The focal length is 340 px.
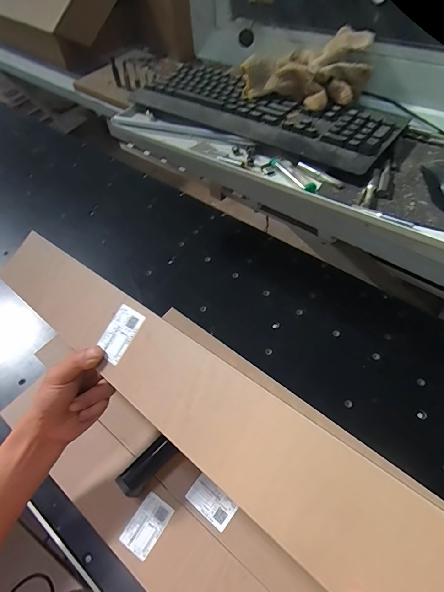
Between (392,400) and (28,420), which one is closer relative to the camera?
(28,420)

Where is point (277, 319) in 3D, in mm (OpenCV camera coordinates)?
(97, 41, 597)

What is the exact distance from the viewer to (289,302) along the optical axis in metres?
0.62

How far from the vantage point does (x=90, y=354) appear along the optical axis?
1.204 feet

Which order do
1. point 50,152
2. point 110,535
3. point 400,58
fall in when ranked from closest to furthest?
point 110,535 < point 400,58 < point 50,152

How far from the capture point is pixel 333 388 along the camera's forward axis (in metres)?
0.53

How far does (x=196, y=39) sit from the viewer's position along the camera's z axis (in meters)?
0.63

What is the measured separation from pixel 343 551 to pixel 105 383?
0.940ft

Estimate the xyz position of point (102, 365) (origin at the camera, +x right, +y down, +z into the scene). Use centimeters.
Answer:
(-12.9, 7.5, 37.1)

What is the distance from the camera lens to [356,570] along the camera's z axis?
22.1cm

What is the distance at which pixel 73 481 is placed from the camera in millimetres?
451

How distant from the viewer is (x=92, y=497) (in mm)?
439

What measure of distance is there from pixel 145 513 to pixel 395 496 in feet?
1.04

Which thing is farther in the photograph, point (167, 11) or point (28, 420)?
point (167, 11)

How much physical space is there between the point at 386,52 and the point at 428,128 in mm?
122

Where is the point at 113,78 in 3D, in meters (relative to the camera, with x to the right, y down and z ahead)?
(-0.230, -0.464, 0.731)

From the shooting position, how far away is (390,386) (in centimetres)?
52.2

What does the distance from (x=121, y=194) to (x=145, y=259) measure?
230 millimetres

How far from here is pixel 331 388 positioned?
527 mm

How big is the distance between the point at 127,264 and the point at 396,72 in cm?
53.6

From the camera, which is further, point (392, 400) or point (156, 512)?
point (392, 400)

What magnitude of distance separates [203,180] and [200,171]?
4.7cm

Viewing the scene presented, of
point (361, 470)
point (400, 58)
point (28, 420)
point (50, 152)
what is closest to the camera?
point (361, 470)
